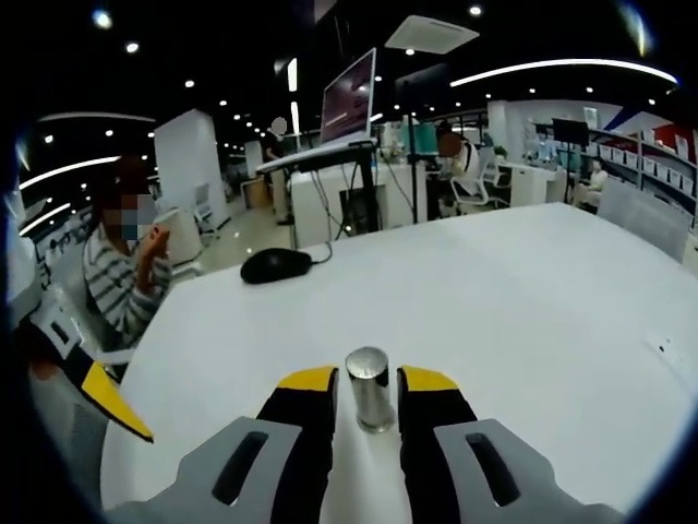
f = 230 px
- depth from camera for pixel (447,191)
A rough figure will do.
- I'd estimate 195cm.
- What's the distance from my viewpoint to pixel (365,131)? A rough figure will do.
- Estimated at 43cm.
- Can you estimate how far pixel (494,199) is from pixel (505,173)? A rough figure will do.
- Estimated: 45cm.
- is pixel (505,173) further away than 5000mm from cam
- nope
